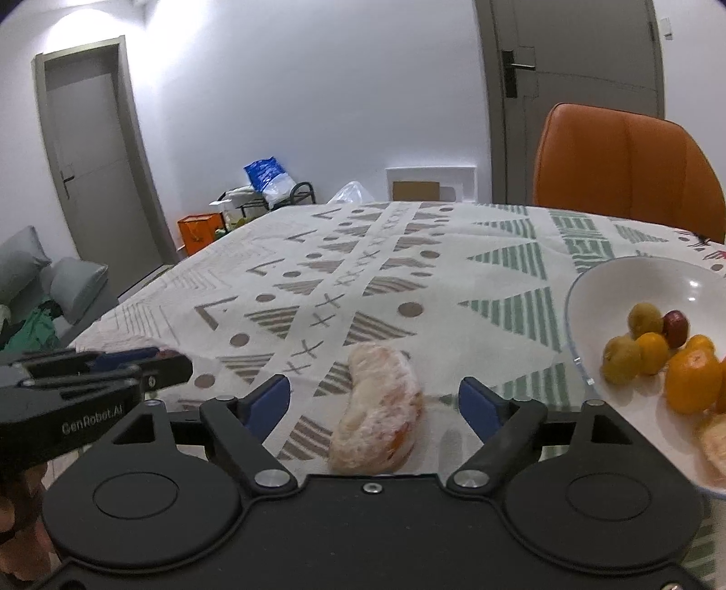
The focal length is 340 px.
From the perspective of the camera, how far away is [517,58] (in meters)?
1.109

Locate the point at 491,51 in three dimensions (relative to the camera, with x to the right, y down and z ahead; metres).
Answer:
(0.527, -1.101, 1.136)

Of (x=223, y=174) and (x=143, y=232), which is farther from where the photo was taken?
(x=143, y=232)

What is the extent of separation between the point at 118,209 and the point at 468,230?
104.46 inches

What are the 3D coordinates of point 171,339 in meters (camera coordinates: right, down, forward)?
(-0.177, 0.035, 0.261)

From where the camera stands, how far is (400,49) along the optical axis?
1277mm

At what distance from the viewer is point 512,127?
1304 mm

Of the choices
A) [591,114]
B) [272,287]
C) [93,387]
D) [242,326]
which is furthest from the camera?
[591,114]

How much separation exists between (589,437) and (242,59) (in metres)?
2.241

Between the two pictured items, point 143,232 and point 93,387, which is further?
point 143,232

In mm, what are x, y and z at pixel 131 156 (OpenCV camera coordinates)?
(-1850, -1096, 1937)

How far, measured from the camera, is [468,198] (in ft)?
5.095

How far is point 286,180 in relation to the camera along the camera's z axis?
1816 millimetres

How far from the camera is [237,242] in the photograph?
17.67 inches

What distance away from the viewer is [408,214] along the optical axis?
0.433 m

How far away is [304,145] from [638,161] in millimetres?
1658

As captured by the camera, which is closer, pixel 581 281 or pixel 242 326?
pixel 581 281

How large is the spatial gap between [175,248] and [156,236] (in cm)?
19.9

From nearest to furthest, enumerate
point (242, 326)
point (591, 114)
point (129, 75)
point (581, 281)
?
point (581, 281) → point (242, 326) → point (591, 114) → point (129, 75)

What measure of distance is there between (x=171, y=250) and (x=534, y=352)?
2.817 meters

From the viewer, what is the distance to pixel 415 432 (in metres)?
0.155

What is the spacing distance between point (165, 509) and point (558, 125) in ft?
2.338

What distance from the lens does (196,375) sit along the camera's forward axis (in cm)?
22.3
